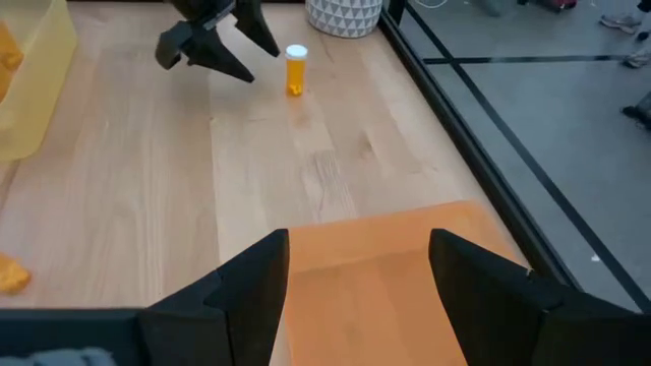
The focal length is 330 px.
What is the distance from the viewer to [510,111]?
1874 millimetres

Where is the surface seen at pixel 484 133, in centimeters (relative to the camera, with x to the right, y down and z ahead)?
(82.7, -26.8, 172.5)

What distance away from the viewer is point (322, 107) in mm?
438

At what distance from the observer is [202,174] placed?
349 millimetres

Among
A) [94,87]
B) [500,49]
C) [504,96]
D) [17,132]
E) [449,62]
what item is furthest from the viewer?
[500,49]

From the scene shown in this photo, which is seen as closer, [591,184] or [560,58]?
[591,184]

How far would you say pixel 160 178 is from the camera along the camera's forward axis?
34.0 cm

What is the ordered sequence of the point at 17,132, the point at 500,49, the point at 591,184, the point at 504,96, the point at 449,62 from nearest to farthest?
1. the point at 17,132
2. the point at 591,184
3. the point at 504,96
4. the point at 449,62
5. the point at 500,49

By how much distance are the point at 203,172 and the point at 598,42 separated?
3365mm

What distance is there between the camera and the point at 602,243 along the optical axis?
1381 millimetres

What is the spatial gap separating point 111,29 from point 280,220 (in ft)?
1.37

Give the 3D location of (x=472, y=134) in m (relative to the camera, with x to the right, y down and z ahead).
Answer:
(0.181, -0.062, 0.410)

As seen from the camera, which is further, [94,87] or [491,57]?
[491,57]

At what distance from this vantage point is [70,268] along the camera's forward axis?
0.27 meters

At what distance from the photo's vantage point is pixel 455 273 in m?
0.09

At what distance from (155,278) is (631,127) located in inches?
101.42

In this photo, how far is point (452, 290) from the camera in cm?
9.0

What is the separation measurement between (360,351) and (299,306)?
0.06m

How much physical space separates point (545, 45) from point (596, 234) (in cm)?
170.7

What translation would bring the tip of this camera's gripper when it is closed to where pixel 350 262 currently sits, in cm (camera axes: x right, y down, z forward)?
(1.1, 5.4, 19.9)

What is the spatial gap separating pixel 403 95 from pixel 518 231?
240 mm

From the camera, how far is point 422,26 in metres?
2.40

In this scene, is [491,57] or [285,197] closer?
[285,197]

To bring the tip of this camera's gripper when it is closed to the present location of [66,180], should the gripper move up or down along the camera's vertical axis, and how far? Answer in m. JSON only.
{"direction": "up", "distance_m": 0.023}

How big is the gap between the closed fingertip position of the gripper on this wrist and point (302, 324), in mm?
189

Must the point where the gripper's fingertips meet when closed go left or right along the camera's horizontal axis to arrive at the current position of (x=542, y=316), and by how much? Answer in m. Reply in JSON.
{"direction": "right", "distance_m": 0.027}

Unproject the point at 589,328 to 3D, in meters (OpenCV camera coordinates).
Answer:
(0.039, 0.021, 0.049)
